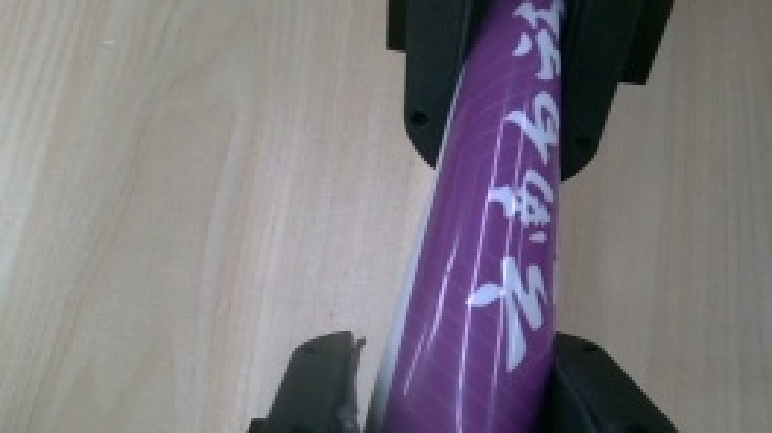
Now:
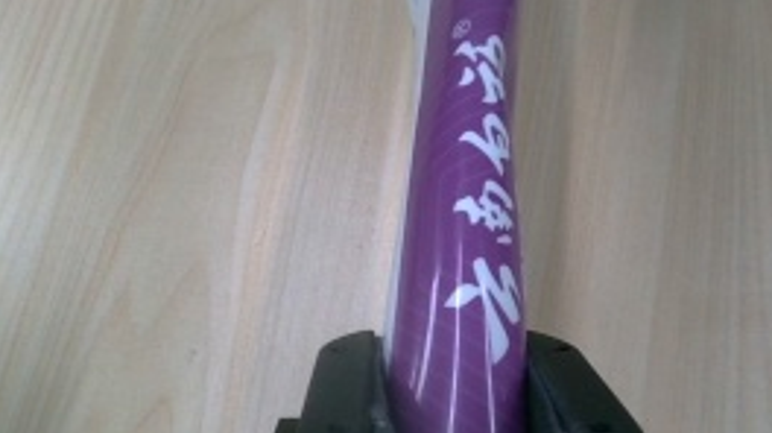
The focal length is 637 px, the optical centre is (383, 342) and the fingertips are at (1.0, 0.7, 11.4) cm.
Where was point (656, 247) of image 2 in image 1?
[647, 305]
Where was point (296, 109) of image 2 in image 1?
[259, 166]
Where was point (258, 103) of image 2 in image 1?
[219, 160]
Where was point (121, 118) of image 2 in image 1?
[77, 180]
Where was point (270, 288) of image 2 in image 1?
[237, 362]
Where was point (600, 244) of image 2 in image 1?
[588, 304]
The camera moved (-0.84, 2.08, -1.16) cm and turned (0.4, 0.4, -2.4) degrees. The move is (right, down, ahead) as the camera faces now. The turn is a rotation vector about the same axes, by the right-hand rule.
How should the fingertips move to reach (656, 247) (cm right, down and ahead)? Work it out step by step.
Same point in image 1: (647, 305)
Lens distortion: small
Corrected for the turn = (647, 305) rotated by (-0.4, -0.4, 2.4) degrees = (643, 321)
Shift in y = 321 - 247 = 74 px
Pixels from centre = 321 - 342 = -21 px
Depth = (focal length * move down - pixels from centre * move ahead) / shift = (637 * 2.08 - (-21) * (-1.16)) / 74 = (1324.96 - 24.36) / 74 = 1300.6 / 74 = 17.6 cm
Right of the camera = (x - centre x) * depth / focal length = (656 - 383) * 17.6 / 637 = 7.5 cm
Down from the camera = (y - centre y) * depth / focal length = (247 - 342) * 17.6 / 637 = -2.6 cm
Offset = (right, down, depth) - fingertips = (7.5, -2.6, 17.6) - (1.0, 0.7, 11.4) = (6.5, -3.3, 6.2) cm
Between the fingers? no
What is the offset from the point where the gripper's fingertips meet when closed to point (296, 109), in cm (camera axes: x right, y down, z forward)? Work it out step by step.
Same point in image 1: (259, 166)
Lens distortion: small
Corrected for the turn = (259, 166) rotated by (-0.4, -0.4, 2.4) degrees = (262, 165)
Shift in y = 165 - 109 = 56 px
Pixels from centre = 165 - 342 = -177 px
Depth = (focal length * move down - pixels from centre * move ahead) / shift = (637 * 2.08 - (-177) * (-1.16)) / 56 = (1324.96 - 205.32) / 56 = 1119.64 / 56 = 20.0 cm
Right of the camera = (x - centre x) * depth / focal length = (296 - 383) * 20.0 / 637 = -2.7 cm
Down from the camera = (y - centre y) * depth / focal length = (109 - 342) * 20.0 / 637 = -7.3 cm
Offset = (right, down, depth) - fingertips = (-2.7, -7.3, 20.0) - (1.0, 0.7, 11.4) = (-3.7, -8.0, 8.6) cm
Between the fingers? no
